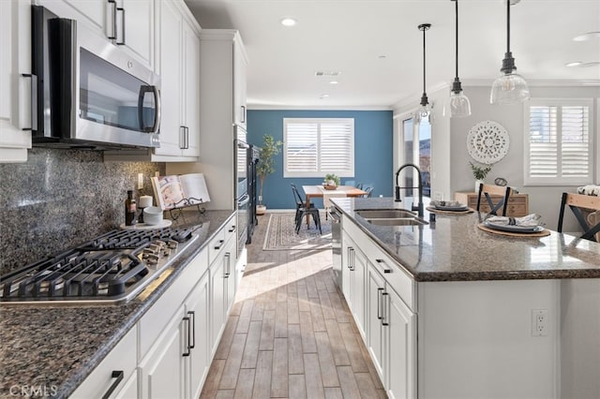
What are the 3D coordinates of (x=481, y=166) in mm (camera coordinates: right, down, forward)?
(3103, -569, 6391)

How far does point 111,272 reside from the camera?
1282 millimetres

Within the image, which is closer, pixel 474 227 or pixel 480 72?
pixel 474 227

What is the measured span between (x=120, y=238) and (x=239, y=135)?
1824 millimetres

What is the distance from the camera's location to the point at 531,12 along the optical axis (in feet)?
11.2

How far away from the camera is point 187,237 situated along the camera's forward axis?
6.52 ft

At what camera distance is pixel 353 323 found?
299 centimetres

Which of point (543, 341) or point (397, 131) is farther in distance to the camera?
point (397, 131)

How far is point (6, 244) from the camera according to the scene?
138cm

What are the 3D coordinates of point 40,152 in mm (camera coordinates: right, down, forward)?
(-1107, -202, 1596)

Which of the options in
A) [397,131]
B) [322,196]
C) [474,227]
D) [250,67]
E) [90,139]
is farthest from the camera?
[397,131]

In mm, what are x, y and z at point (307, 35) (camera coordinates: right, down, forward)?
(84, -1743, 3959)

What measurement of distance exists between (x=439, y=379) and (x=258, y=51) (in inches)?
163

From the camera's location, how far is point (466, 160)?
638 centimetres

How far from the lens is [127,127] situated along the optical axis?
1649 mm

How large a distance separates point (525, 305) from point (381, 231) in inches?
32.8

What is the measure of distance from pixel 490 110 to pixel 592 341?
568 cm

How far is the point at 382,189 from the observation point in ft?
32.3

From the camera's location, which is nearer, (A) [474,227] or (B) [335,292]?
(A) [474,227]

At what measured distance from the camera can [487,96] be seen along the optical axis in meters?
6.28

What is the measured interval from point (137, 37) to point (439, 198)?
20.1ft

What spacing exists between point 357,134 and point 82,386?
367 inches

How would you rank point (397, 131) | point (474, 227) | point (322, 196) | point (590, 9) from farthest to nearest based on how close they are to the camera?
point (397, 131), point (322, 196), point (590, 9), point (474, 227)
